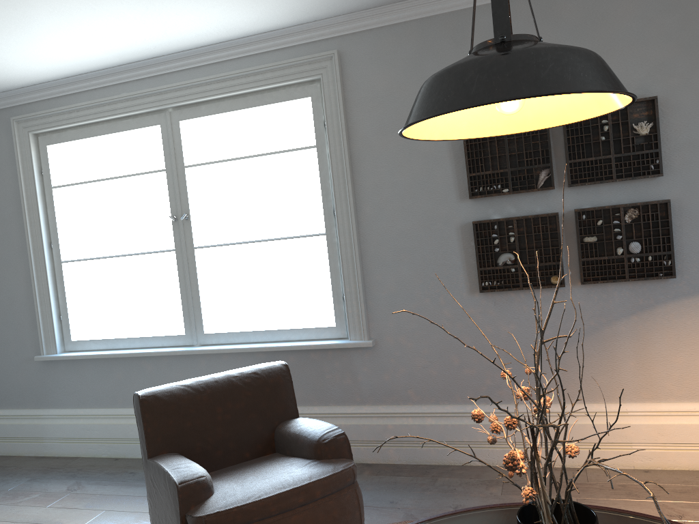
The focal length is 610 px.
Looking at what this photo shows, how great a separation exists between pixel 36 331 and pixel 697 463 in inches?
177

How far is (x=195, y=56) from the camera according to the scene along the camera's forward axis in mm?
3959

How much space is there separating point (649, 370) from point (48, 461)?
414 cm

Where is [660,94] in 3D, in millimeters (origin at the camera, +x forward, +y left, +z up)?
(3176, -1631, 859)

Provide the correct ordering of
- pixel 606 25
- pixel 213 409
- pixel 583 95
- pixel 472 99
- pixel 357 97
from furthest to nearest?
pixel 357 97 → pixel 606 25 → pixel 213 409 → pixel 583 95 → pixel 472 99

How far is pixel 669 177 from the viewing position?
3190mm

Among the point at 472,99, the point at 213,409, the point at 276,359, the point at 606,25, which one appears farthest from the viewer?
the point at 276,359

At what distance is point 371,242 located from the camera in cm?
373

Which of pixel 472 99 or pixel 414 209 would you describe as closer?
pixel 472 99

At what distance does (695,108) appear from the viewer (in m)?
3.13

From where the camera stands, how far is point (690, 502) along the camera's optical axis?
9.48 ft

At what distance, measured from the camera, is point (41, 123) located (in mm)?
4414

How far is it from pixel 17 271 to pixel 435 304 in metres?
3.21

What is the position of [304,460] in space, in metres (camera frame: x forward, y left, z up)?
(2.77, 0.20, -0.93)

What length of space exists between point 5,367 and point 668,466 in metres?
4.65

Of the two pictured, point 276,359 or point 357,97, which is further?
point 276,359

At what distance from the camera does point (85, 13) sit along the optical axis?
3.18m

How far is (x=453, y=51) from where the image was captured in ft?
11.4

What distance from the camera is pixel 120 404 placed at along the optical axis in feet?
14.5

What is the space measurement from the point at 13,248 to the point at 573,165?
13.2ft

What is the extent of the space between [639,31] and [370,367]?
7.93 feet

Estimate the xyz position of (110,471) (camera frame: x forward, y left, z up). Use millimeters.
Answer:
(4143, 1638, -1459)
